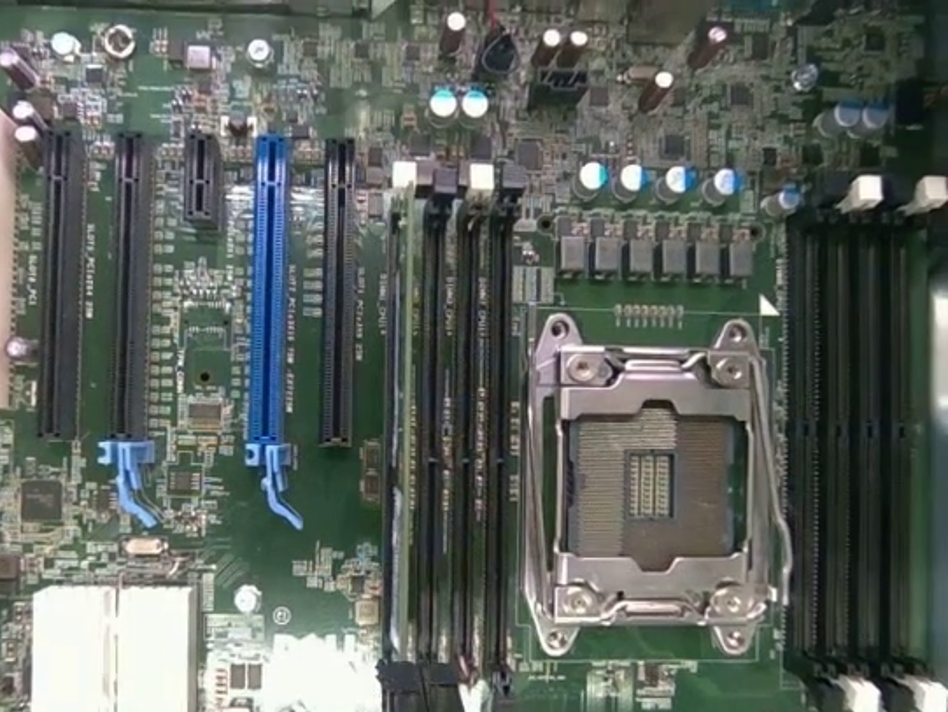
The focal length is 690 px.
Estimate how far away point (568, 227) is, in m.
0.212
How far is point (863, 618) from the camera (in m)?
0.210
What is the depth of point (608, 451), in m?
0.208
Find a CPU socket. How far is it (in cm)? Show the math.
Position in the image: (654, 525)
Opposite edges: (657, 348), (657, 625)
Size in the image = 625 - 348 = 277 px
Physical size ≈ 8.4 cm
Distance from the camera = focal length * physical size / size in the image = 690 * 8.4 / 277 = 20.9 cm
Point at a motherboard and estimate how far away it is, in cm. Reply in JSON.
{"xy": [475, 341], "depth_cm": 20.9}
